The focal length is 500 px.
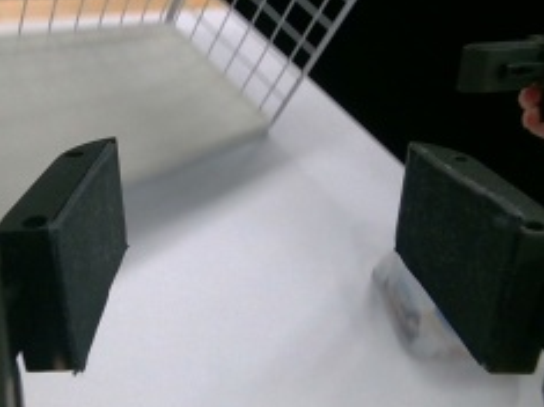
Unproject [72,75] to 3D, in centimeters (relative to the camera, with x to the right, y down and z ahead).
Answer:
(-14.8, -9.6, 35.9)

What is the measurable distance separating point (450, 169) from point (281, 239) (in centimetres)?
28.6

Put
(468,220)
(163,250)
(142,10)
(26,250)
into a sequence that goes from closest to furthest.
1. (26,250)
2. (468,220)
3. (163,250)
4. (142,10)

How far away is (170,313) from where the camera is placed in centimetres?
29.1

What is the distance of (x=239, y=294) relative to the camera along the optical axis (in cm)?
32.5

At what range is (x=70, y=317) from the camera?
7.5 cm

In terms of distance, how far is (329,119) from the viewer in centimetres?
54.9

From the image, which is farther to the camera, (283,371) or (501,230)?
(283,371)

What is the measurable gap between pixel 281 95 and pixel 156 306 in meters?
0.295

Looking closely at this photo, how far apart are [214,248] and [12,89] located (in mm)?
173

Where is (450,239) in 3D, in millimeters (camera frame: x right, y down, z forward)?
(33, 7, 97)

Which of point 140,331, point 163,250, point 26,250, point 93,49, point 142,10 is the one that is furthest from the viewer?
point 142,10

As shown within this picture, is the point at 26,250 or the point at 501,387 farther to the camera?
the point at 501,387

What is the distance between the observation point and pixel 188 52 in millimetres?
467

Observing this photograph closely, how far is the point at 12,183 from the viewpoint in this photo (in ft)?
0.897

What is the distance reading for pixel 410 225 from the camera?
112mm

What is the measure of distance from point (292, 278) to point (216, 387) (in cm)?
10.7

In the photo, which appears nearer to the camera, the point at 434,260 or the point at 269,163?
the point at 434,260

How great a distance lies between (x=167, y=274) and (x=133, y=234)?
0.034 meters

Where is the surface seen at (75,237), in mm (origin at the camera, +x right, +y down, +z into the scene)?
(-32, 5, 78)

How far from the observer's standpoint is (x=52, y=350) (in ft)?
0.251

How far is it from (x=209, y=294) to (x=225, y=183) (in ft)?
0.348

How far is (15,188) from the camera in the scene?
0.273 meters
